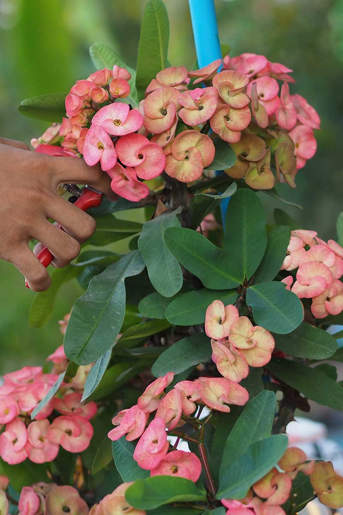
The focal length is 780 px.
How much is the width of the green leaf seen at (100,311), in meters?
0.054 m

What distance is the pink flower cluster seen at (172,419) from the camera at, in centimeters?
73.3 cm

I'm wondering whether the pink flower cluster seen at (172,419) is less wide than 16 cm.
yes

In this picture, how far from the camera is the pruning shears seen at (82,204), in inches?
34.9 in

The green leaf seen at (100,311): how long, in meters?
0.136 m

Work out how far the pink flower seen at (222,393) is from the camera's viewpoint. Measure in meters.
0.740 m

